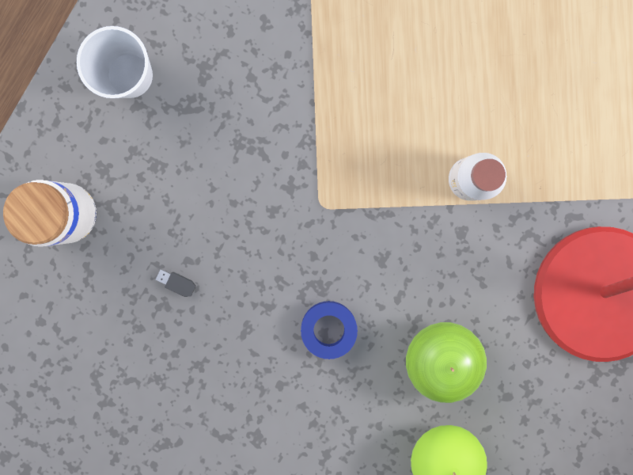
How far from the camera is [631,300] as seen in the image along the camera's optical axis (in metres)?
0.940

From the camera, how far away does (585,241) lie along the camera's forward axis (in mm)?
938

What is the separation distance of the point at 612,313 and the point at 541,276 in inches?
3.20

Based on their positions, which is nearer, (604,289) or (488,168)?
(488,168)

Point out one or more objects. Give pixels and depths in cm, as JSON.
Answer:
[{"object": "bottle", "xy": [477, 176], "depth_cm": 84.7}]

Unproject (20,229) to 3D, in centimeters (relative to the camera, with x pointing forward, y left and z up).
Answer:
(83.9, 27.1, 0.8)

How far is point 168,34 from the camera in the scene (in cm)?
95.0

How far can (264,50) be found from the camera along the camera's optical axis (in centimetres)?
95.0

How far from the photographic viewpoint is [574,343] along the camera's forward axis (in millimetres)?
941

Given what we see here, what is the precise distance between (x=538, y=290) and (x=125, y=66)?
0.483 meters

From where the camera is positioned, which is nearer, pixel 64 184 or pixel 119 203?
pixel 64 184

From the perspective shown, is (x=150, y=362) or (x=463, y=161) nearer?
(x=463, y=161)

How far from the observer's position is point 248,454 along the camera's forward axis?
0.962 m

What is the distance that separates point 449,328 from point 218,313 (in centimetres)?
23.9

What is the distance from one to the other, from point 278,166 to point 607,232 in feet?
1.129

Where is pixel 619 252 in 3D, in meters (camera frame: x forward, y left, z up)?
(0.939, -0.309, -0.015)

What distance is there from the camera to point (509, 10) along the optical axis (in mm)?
947

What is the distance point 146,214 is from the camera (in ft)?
3.132
